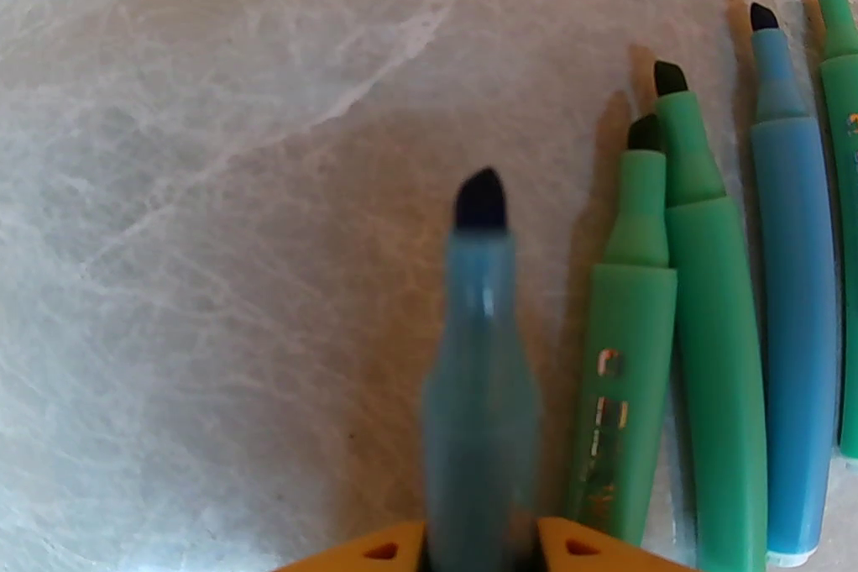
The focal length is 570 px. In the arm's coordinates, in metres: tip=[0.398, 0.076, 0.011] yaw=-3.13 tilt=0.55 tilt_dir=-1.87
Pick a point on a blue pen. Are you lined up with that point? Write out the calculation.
Blue pen: pixel (479, 369)
Where the gripper would land: (479, 526)
Error right in the picture ≈ -0.001 m
Error up in the picture ≈ 0.031 m
Picture right, in the arm's axes = (cos(yaw), sin(yaw)) = (cos(-3.13), sin(-3.13)) = (-1.000, -0.012)
Picture up, in the arm's axes = (-sin(yaw), cos(yaw)) = (0.012, -1.000)
Move = error right × picture right + error up × picture up = -0.001 × (-1.000, -0.012) + 0.031 × (0.012, -1.000) = (0.001, -0.031) m
New position = tip + move = (0.398, 0.076) + (0.001, -0.031) = (0.399, 0.045) m
Distance to move = √(0.001² + (-0.031)²) = 0.031 m
Lined up (within 0.02 m)? 0.031 ≥ 0.02, so no
